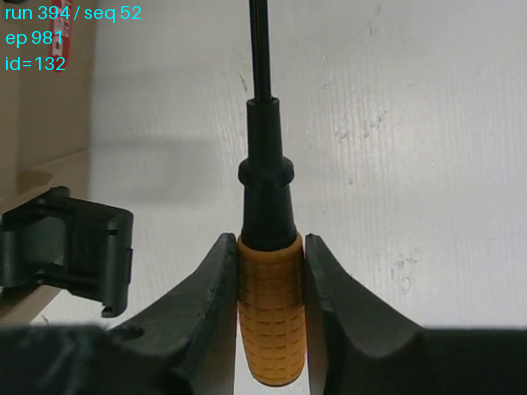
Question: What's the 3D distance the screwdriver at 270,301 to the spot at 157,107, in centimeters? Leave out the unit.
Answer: 25.2

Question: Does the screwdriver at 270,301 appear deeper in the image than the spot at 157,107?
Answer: no

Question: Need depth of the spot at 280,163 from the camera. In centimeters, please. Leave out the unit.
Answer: 13.1

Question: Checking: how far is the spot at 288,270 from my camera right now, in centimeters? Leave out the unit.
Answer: 13.8

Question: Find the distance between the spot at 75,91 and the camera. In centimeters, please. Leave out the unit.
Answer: 32.0

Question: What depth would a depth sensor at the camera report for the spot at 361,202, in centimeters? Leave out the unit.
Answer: 36.2

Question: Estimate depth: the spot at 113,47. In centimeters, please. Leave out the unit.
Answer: 34.9

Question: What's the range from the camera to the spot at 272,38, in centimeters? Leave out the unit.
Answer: 33.9

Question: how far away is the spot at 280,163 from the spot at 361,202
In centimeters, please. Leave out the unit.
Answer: 24.2

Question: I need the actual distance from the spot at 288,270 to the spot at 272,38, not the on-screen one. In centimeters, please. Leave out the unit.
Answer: 24.3

